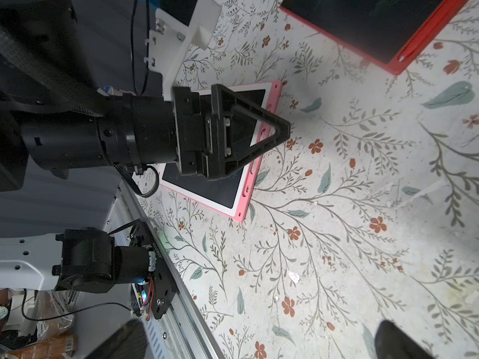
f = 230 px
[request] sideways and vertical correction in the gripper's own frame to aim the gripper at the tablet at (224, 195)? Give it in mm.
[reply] 58 to the left, then 59 down
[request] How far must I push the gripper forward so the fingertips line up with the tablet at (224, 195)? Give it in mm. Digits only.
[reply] 250
